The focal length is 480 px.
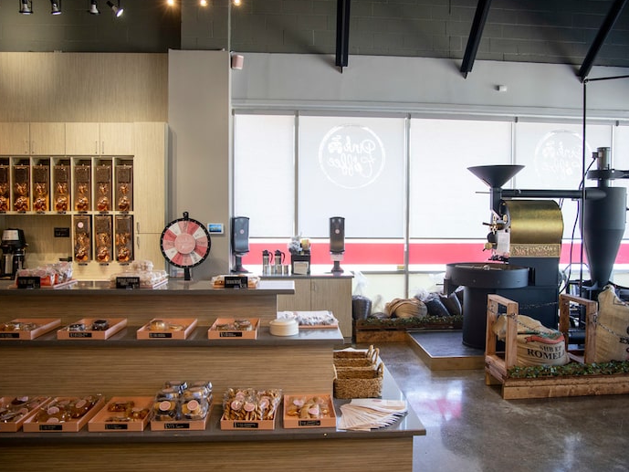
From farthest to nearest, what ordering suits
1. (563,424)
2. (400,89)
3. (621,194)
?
(400,89)
(621,194)
(563,424)

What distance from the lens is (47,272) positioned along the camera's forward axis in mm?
2835

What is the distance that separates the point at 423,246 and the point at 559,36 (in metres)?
3.73

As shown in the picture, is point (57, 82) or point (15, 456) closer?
point (15, 456)

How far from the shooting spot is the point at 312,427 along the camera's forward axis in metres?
2.40

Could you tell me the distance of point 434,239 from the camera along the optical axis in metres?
7.15

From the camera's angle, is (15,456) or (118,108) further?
(118,108)

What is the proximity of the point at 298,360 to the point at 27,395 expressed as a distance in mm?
1471

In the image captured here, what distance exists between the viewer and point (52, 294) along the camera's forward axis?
108 inches

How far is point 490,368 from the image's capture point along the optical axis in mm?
4412

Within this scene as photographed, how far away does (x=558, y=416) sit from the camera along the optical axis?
3.73 metres

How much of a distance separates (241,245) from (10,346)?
3.67 m

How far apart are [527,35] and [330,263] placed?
4458 millimetres

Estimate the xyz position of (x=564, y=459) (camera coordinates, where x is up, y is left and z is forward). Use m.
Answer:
(-1.46, -1.63, 3.06)

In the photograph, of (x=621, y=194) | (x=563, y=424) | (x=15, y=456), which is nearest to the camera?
(x=15, y=456)

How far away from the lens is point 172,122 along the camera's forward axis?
6027 millimetres

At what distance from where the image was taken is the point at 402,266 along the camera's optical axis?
7.08 meters

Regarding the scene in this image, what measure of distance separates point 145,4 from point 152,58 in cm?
87

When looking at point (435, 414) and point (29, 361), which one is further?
point (435, 414)

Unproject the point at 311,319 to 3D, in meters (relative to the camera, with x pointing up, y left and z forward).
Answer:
(-0.52, 0.02, 3.03)

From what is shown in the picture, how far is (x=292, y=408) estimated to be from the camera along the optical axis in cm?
252

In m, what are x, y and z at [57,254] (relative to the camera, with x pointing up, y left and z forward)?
(-0.23, 3.16, 6.10)

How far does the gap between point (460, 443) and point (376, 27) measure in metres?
5.67
